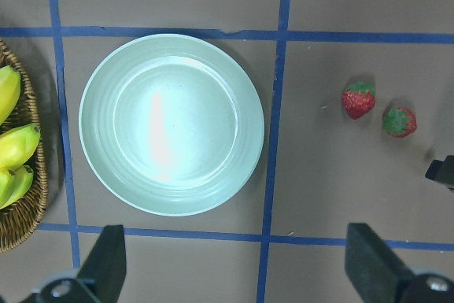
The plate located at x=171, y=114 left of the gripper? Yes
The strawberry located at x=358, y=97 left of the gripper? No
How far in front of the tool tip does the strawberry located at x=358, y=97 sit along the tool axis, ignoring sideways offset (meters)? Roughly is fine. Looks like 0.22 m.
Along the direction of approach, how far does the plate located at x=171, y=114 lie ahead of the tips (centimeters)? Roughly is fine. 25 cm more.
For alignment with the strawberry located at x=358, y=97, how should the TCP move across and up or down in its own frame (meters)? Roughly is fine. Move 0.13 m right and 0.04 m up.
